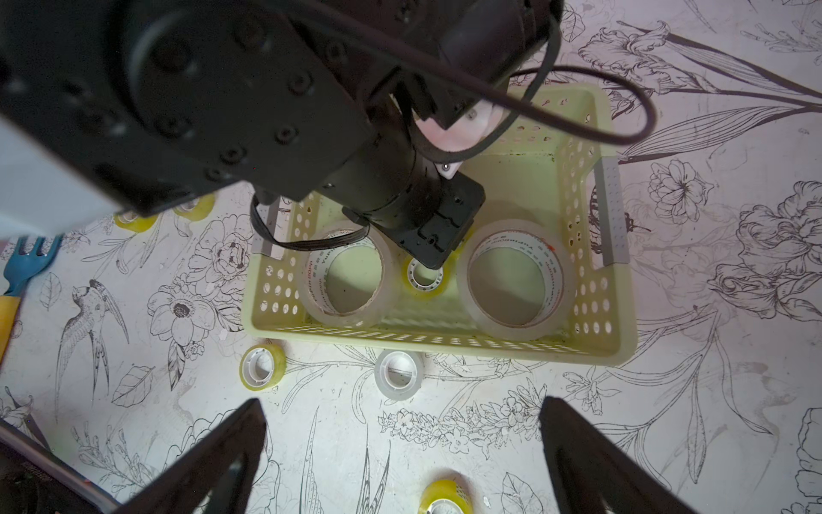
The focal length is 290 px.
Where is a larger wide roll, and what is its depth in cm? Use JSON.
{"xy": [518, 234], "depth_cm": 26.6}
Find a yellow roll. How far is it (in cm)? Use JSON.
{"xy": [443, 495], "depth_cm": 24.7}
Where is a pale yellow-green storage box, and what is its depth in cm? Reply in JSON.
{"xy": [532, 170], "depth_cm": 31.8}
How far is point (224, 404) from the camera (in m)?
0.313
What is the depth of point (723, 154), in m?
0.290
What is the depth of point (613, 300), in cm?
20.6
